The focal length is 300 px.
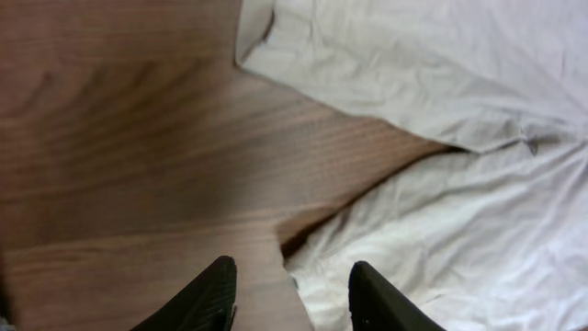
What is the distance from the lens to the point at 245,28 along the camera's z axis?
0.664ft

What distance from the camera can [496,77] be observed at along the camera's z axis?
9.65 inches

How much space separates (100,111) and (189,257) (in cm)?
13.1

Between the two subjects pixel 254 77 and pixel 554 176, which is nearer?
pixel 254 77

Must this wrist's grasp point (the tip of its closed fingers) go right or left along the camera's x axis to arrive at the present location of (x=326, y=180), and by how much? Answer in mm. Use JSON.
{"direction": "right", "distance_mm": 27}

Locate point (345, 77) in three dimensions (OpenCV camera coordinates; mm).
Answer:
(38, -67, 224)

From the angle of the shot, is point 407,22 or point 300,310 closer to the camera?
point 407,22

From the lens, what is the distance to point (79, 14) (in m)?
0.184

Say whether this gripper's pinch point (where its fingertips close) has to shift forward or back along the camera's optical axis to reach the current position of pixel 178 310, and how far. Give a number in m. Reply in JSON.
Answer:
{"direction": "back", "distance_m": 0.035}

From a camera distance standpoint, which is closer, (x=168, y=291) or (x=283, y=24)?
(x=283, y=24)

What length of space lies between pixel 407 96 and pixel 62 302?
12.86 inches

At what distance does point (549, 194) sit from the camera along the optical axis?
0.966 ft

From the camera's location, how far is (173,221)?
237 mm

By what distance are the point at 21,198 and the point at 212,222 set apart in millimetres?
135

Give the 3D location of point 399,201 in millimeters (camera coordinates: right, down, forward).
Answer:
(93, 32, 267)

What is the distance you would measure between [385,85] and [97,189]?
0.231 meters

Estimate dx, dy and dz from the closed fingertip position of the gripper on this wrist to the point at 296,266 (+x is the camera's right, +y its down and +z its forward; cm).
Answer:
(0.2, 5.6, 17.4)

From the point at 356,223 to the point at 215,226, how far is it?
0.122 m

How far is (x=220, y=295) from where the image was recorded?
78 millimetres

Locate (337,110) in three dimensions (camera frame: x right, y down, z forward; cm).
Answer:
(3.3, -4.3, 23.1)

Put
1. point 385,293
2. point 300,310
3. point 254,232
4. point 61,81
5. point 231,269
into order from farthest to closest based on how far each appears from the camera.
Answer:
point 300,310 → point 254,232 → point 61,81 → point 231,269 → point 385,293

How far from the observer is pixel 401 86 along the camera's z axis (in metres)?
0.234

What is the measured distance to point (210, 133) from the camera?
0.221 meters

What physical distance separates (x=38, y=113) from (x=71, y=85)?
0.030m

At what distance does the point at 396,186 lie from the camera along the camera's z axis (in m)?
0.261

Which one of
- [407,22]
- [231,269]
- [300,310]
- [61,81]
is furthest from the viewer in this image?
[300,310]

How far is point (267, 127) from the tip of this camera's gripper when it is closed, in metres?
0.147
